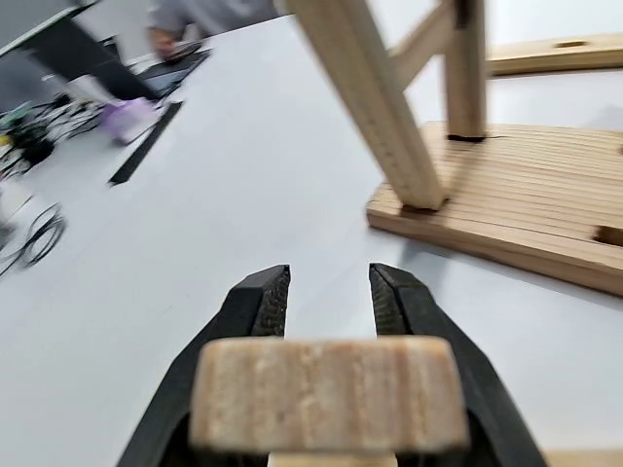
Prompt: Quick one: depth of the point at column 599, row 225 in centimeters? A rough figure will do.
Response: 20 centimetres

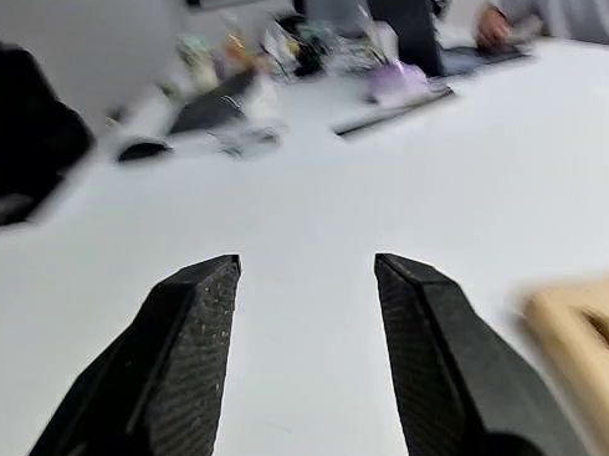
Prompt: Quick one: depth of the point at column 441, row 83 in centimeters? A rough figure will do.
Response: 81 centimetres

